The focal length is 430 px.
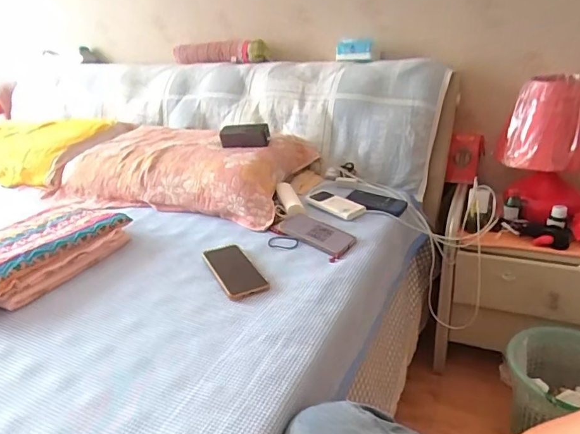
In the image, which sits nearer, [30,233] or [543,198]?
[30,233]

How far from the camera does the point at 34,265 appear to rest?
0.783 meters

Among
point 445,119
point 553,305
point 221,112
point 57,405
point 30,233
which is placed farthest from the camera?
point 221,112

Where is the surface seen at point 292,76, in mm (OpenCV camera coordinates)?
(8, -421, 1269)

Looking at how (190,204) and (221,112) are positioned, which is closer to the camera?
(190,204)

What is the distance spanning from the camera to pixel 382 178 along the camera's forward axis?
3.924 ft

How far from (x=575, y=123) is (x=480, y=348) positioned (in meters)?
0.633

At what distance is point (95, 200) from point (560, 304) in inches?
47.85

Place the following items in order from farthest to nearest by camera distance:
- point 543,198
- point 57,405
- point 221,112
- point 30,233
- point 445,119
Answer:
1. point 221,112
2. point 445,119
3. point 543,198
4. point 30,233
5. point 57,405

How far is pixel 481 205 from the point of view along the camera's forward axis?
1.116 metres

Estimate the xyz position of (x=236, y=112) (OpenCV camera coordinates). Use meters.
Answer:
(-0.175, -0.343, 1.390)

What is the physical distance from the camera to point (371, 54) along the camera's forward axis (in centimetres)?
124.3

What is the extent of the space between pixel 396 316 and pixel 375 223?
0.217 meters

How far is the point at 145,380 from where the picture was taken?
0.592 metres

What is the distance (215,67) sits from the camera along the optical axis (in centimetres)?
150.5

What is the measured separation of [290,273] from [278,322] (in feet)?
0.455

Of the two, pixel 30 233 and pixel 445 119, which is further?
pixel 445 119

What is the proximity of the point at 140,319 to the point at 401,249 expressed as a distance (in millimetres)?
592

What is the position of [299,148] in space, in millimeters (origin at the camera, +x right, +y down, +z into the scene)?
(27, -191, 1179)

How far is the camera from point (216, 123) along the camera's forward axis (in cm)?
145.0

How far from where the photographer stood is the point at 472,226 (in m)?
1.114

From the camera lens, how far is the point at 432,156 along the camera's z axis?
3.940ft

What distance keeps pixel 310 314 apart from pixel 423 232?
1.534ft
